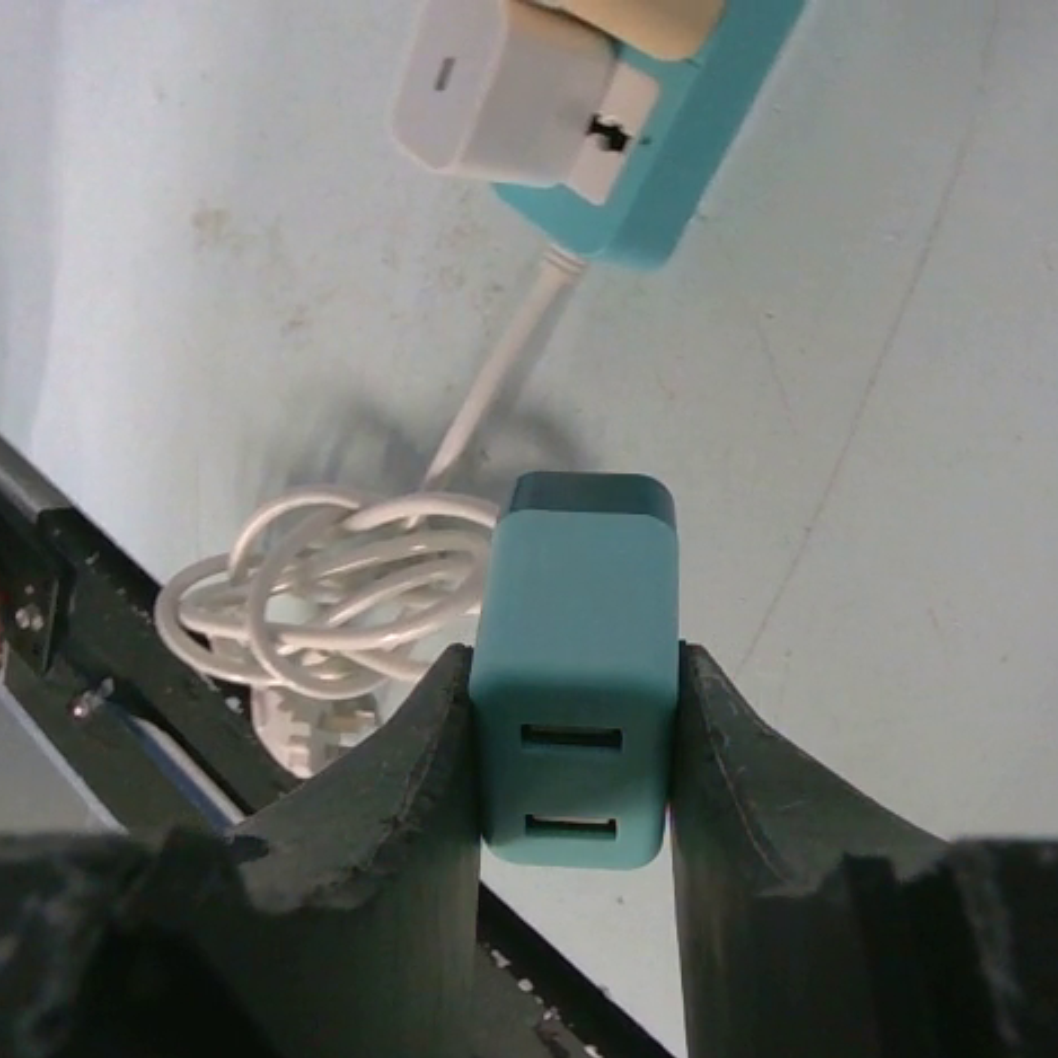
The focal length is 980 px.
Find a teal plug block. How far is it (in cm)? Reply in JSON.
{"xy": [576, 655], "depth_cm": 11.8}
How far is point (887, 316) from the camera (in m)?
0.25
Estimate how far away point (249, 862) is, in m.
0.07
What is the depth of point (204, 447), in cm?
41.8
